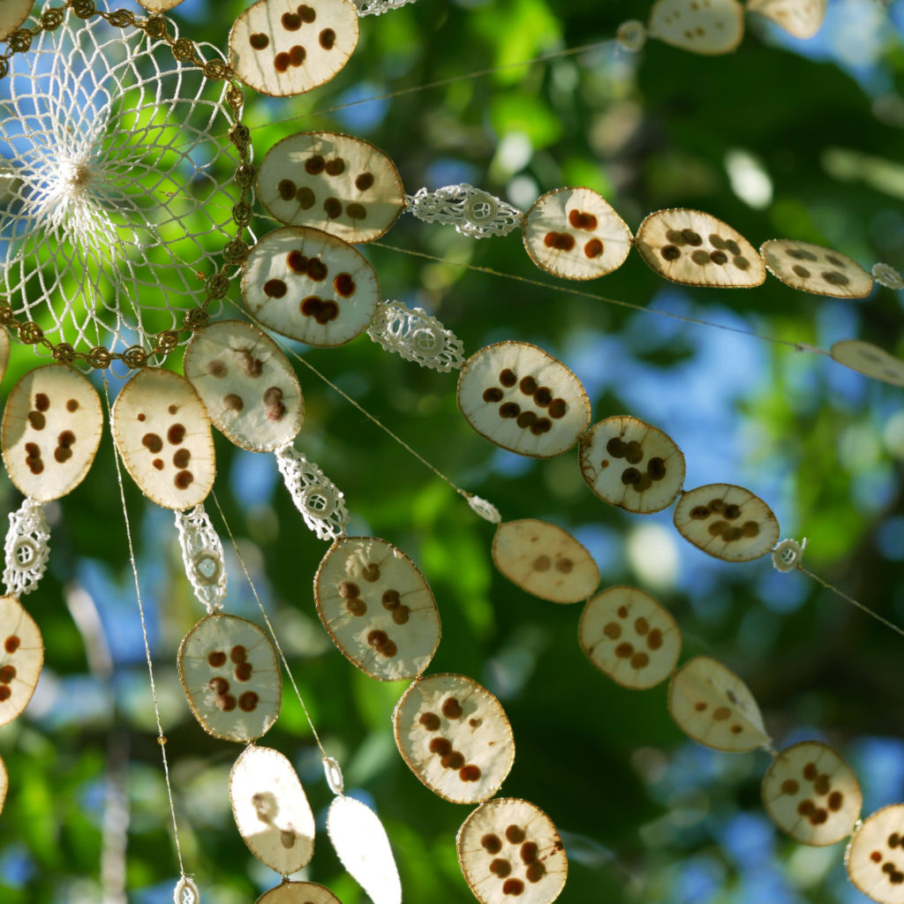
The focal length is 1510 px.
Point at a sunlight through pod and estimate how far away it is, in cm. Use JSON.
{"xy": [332, 184], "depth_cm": 44.6}
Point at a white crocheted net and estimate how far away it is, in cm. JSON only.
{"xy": [464, 211], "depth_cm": 44.6}
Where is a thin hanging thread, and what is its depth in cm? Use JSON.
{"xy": [144, 635], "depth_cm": 45.6}
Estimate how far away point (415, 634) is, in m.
0.453
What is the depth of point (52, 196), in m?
0.456
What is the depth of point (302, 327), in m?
0.448
